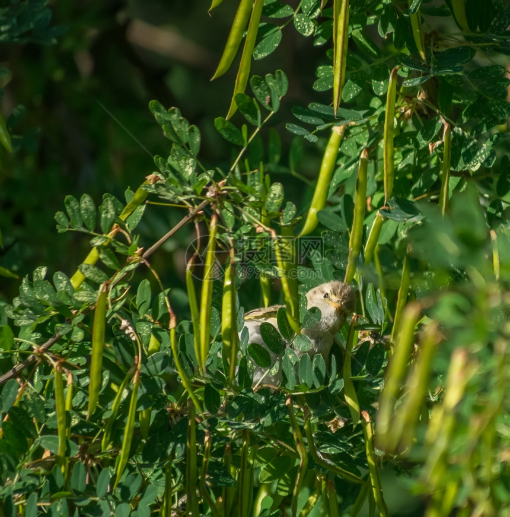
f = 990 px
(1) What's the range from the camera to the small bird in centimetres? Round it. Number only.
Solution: 41
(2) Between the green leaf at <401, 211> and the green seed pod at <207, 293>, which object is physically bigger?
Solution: green seed pod
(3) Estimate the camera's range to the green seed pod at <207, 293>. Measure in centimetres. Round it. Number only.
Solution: 29
